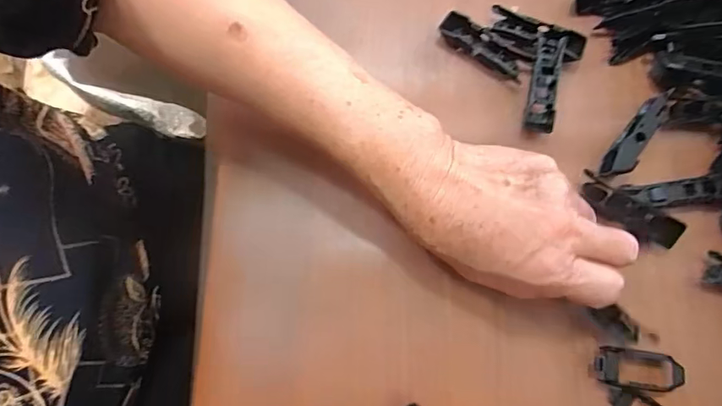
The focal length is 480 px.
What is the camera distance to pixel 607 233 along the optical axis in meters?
0.253

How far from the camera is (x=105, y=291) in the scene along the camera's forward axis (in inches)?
13.40

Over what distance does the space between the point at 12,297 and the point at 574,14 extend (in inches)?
15.93

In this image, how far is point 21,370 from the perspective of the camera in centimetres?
26.4

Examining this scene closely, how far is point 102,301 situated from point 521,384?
287mm

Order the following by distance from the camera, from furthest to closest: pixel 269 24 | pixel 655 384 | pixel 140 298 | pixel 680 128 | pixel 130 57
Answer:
pixel 130 57
pixel 140 298
pixel 680 128
pixel 655 384
pixel 269 24

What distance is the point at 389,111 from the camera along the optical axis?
25.1cm

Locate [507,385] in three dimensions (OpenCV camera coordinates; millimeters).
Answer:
(90, 111, 292)

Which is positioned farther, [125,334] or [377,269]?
[125,334]

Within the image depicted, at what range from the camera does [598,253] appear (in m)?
0.250

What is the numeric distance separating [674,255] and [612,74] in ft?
0.425

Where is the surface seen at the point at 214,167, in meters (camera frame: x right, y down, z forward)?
(-0.098, -0.024, 0.320)

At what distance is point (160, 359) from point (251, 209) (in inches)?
10.09

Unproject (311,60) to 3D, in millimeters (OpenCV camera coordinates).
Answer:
(-25, -73, 246)

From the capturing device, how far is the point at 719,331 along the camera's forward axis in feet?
0.979

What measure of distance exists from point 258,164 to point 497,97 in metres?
0.170

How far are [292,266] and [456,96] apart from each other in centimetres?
16.1

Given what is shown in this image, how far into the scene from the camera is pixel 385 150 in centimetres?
24.7

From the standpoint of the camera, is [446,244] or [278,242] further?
[278,242]

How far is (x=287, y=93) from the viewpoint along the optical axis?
24.6 centimetres

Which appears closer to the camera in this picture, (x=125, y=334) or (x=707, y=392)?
(x=707, y=392)

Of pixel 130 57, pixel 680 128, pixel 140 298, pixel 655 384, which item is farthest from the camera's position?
pixel 130 57

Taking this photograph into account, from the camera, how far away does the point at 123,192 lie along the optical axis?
40.4 cm
